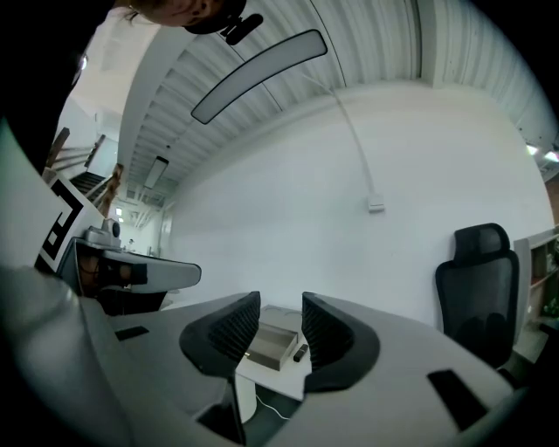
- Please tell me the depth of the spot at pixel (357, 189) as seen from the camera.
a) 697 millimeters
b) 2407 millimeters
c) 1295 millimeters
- a
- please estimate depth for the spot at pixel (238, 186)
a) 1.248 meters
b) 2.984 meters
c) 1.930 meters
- a
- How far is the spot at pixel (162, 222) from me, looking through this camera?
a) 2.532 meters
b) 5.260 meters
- a
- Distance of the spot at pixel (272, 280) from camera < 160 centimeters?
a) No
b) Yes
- b
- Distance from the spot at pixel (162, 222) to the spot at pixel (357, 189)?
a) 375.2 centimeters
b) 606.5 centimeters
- a
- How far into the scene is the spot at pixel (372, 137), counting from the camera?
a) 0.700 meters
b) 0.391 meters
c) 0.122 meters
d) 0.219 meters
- a
